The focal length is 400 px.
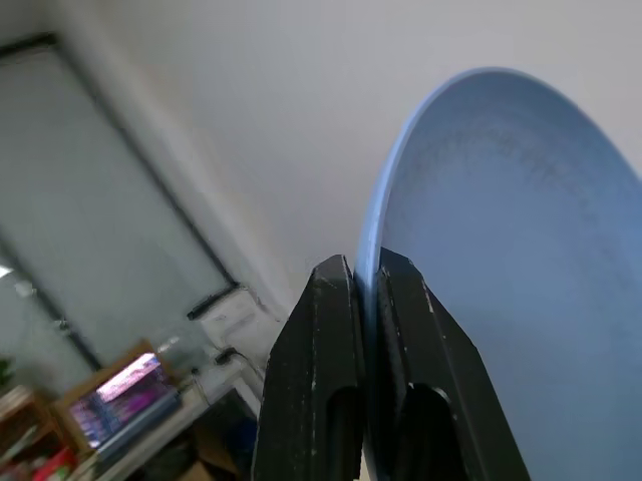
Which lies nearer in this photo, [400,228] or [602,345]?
[400,228]

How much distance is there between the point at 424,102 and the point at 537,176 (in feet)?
0.279

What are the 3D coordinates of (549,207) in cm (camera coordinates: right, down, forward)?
(10.2, -1.4, 17.2)

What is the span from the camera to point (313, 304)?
0.070 m

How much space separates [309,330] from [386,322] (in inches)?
0.57

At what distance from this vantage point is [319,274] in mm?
76

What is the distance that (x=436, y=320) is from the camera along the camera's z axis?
0.068 m

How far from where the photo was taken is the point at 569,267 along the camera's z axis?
17.3 centimetres

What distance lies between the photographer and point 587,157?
0.180 meters

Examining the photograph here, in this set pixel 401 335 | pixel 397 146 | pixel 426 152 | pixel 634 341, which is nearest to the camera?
pixel 401 335

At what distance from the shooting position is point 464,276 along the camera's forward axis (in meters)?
0.136

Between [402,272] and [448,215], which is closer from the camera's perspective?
[402,272]

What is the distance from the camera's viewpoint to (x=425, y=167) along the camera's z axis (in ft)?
0.427

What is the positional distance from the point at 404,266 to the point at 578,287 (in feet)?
0.450

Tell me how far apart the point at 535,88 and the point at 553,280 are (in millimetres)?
78

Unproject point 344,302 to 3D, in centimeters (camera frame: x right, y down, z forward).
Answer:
(0.5, 1.1, 7.1)

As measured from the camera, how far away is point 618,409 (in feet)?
0.523

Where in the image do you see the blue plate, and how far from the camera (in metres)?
(502,280), 0.146 metres
